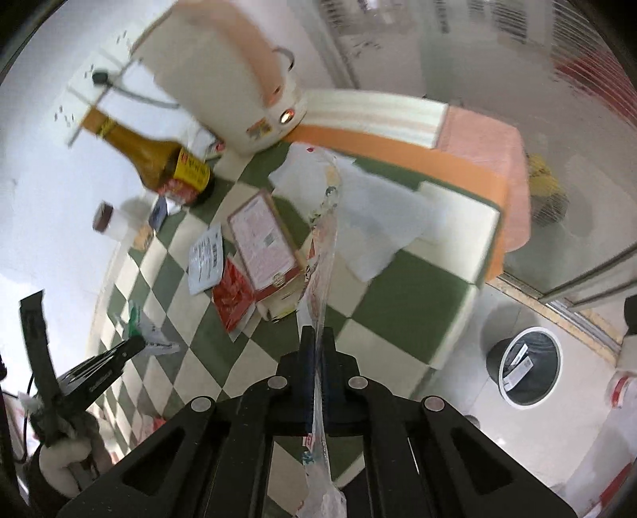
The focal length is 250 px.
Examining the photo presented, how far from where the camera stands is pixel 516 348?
21.77 inches

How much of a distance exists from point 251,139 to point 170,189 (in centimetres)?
13.2

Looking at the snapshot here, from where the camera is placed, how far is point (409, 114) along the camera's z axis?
0.735 feet

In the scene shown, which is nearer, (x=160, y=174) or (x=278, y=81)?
(x=278, y=81)

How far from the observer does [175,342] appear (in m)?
0.29

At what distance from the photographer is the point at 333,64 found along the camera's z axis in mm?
321

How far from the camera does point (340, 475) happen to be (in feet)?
0.54

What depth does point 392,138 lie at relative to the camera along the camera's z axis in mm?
226

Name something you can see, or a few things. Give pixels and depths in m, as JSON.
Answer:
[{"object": "opened pink-red printed carton", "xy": [263, 239], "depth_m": 0.246}]

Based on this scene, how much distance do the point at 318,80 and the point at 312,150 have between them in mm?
244

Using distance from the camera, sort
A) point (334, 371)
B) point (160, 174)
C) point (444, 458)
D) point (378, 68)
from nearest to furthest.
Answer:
1. point (444, 458)
2. point (334, 371)
3. point (160, 174)
4. point (378, 68)

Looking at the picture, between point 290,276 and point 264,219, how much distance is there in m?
0.07

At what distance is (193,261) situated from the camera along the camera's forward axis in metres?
0.31

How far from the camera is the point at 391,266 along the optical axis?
0.650ft

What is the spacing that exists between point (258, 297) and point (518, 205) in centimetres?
34.8

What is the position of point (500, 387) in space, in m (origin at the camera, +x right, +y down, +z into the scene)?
(0.513, 0.323, 0.479)

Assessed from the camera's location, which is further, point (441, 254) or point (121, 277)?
point (121, 277)

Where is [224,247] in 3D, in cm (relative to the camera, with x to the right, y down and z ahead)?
(-11.3, -2.9, 29.0)
